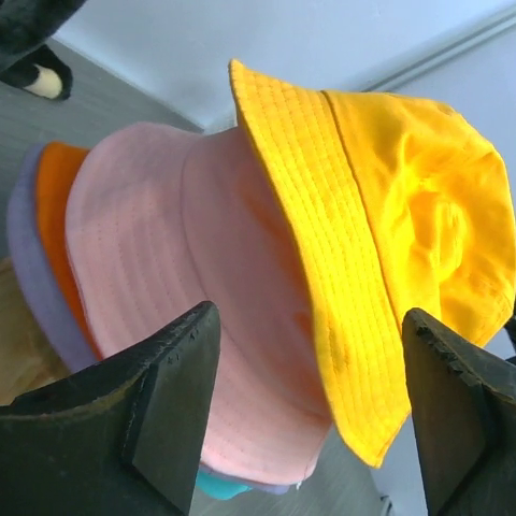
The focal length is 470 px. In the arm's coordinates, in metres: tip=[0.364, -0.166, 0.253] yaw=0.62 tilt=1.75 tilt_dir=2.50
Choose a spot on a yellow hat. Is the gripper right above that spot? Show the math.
Yellow hat: at (387, 172)
Going straight down, the gripper lands: left of the image
Gap right in the image: about 0.004 m
Gap up in the image: about 0.090 m
Image right, in the arm's axes = (cos(yaw), sin(yaw)) = (cos(0.62), sin(0.62)) = (0.814, 0.581)
Image up, in the arm's axes = (-sin(yaw), cos(yaw)) = (-0.581, 0.814)
Move = gap right * image right + gap up * image up = 0.004 * (0.814, 0.581) + 0.090 * (-0.581, 0.814) = (-0.049, 0.076) m
Goal = tip + move = (0.364, -0.166) + (-0.049, 0.076) = (0.315, -0.090) m
Length of the move = sqrt((-0.049)^2 + 0.076^2) = 0.090 m
Lined up (within 0.02 m)? 0.090 >= 0.02, so no
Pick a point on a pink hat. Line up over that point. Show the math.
Pink hat: at (177, 231)
Going straight down, the gripper lands: left of the image
Gap right in the image: about -0.026 m, after correcting for the viewing angle (in raw pixels, the point is right of the landing spot)
Gap up in the image: about 0.074 m
Image right, in the arm's axes = (cos(yaw), sin(yaw)) = (cos(0.62), sin(0.62)) = (0.814, 0.581)
Image up, in the arm's axes = (-sin(yaw), cos(yaw)) = (-0.581, 0.814)
Move = gap right * image right + gap up * image up = -0.026 * (0.814, 0.581) + 0.074 * (-0.581, 0.814) = (-0.064, 0.045) m
Goal = tip + move = (0.364, -0.166) + (-0.064, 0.045) = (0.300, -0.121) m
Length of the move = sqrt((-0.064)^2 + 0.045^2) = 0.078 m
Lined up already (within 0.02 m)? 0.078 >= 0.02, so no
